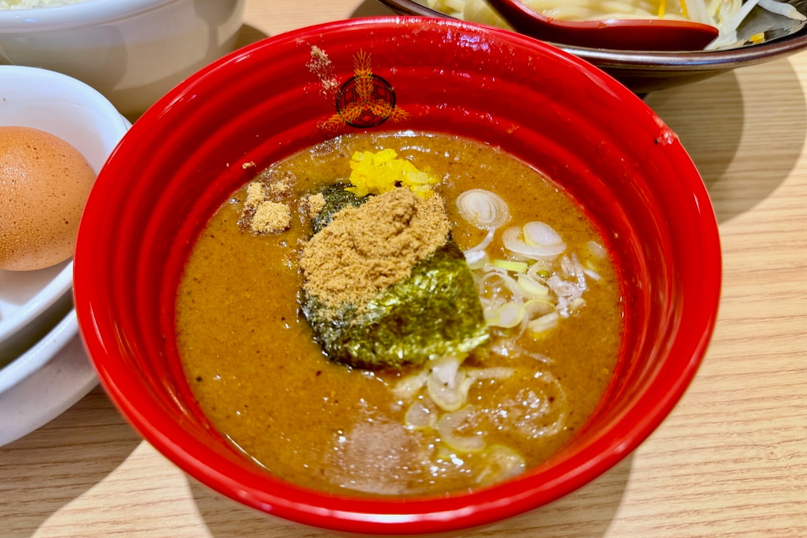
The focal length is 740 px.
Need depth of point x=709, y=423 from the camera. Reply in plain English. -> 0.19 m, roughly.
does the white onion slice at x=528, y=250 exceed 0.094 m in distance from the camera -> yep
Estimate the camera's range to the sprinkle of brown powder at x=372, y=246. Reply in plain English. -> 0.19 m from the camera.
